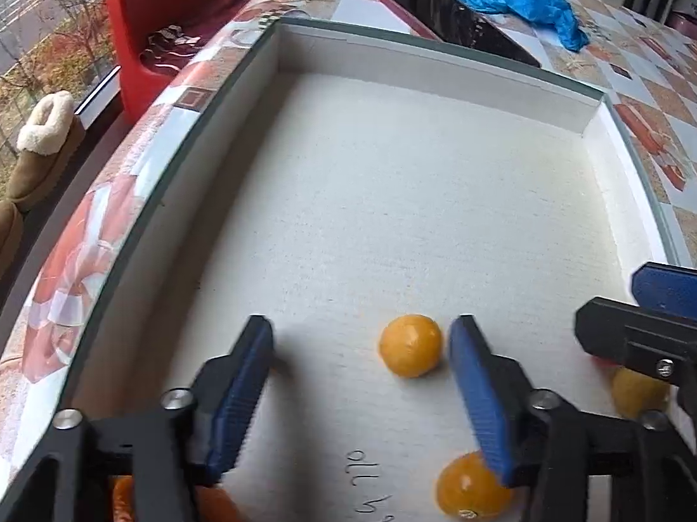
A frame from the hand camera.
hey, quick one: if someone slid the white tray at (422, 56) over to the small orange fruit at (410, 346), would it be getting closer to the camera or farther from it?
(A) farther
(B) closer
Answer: (B)
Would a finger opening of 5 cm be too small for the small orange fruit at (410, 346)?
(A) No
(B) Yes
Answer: (A)
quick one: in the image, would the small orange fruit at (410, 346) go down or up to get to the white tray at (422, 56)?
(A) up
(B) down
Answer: (A)
